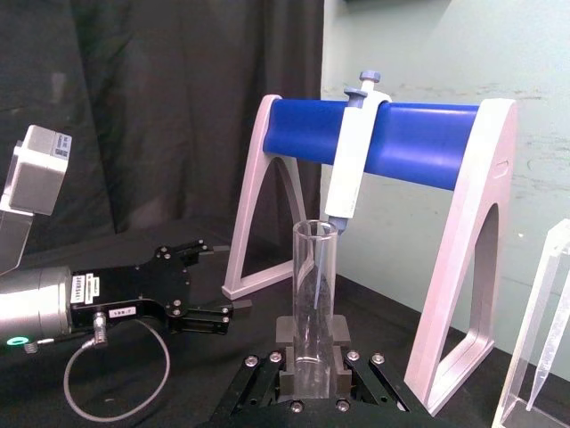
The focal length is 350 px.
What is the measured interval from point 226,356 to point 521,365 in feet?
0.94

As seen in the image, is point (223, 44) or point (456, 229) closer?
point (456, 229)

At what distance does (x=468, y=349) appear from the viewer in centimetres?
38.4

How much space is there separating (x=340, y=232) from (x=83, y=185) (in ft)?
1.74

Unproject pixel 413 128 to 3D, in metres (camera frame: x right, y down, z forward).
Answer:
(0.115, -0.076, 0.310)

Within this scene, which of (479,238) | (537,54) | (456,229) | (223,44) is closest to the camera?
(456,229)

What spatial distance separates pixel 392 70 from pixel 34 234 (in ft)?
2.47

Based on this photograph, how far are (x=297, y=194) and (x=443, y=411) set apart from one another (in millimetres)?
322

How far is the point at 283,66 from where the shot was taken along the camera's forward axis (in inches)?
30.47

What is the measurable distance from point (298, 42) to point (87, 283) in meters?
0.67

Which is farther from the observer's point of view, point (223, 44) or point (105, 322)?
point (223, 44)

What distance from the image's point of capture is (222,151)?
790 mm

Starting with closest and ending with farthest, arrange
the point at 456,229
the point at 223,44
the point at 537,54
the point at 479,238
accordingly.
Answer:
the point at 456,229, the point at 479,238, the point at 537,54, the point at 223,44

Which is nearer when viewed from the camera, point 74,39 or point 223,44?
point 74,39

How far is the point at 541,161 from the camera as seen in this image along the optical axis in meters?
0.58

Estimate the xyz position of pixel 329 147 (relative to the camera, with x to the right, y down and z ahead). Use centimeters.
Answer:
(4.9, -7.2, 37.7)

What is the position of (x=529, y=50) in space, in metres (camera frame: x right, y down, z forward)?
(0.390, -0.261, 0.553)

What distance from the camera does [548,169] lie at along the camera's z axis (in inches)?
22.52

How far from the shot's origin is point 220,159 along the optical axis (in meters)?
0.80

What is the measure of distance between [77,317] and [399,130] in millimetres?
320

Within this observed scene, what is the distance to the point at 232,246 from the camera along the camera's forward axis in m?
0.50

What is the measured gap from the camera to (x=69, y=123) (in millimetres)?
599

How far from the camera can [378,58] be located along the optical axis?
0.74m
